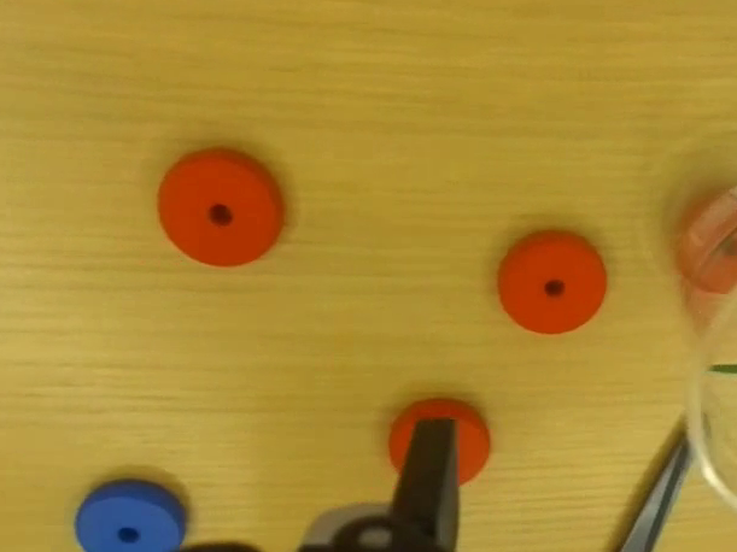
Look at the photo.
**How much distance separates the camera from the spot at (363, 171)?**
290 mm from the camera.

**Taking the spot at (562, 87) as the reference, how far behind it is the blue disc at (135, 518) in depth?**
My estimate is 67 mm.

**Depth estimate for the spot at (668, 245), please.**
The depth is 296 mm.

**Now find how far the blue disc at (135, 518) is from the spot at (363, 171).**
158 mm

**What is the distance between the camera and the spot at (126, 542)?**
347 mm or so.

